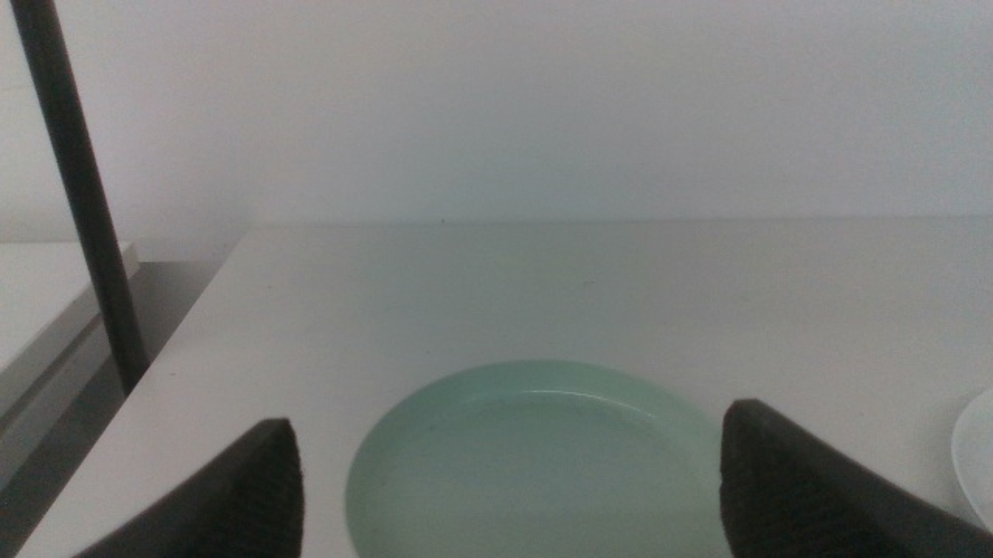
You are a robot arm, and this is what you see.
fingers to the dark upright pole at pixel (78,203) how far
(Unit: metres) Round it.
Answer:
About 0.37m from the dark upright pole at pixel (78,203).
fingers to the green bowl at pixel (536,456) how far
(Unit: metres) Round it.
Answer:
About 0.25m from the green bowl at pixel (536,456).
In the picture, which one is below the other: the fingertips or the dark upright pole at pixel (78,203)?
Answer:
In the picture, the fingertips are below the dark upright pole at pixel (78,203).
